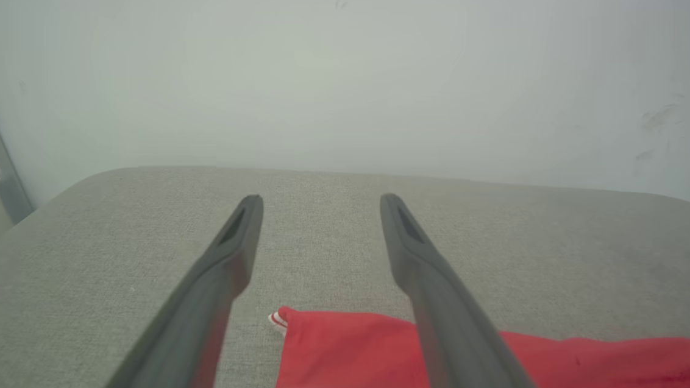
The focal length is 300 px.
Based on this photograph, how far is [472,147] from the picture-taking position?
0.665m

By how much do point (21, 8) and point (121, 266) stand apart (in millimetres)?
582

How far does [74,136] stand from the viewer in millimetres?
599

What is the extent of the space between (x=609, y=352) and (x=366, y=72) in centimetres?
51.4

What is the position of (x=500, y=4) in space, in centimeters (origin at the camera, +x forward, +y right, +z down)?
(52.3, 27.7, -33.8)

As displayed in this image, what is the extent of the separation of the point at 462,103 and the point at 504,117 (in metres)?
0.101

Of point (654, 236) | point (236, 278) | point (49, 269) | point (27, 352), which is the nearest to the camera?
point (236, 278)

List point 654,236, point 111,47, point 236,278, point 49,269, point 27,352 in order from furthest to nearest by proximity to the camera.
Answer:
point 111,47 > point 654,236 > point 49,269 > point 27,352 > point 236,278

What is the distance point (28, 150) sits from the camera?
61.2cm

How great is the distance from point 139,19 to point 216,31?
137mm

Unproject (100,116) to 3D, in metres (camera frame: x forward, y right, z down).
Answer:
(0.580, -0.504, -0.160)

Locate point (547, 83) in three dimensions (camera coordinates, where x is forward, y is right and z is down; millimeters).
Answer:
(601, 405, -223)

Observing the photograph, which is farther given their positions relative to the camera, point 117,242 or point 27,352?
point 117,242

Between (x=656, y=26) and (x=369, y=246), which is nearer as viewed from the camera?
(x=369, y=246)

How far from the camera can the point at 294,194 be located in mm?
410

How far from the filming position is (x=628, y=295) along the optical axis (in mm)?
301

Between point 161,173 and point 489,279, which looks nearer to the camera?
point 489,279

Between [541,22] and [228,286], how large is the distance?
69.8 centimetres

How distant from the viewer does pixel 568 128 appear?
2.146 ft

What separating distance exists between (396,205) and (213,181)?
0.388 metres

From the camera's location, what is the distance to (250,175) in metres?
0.454

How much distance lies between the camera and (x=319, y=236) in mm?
334

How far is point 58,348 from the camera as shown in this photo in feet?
0.671
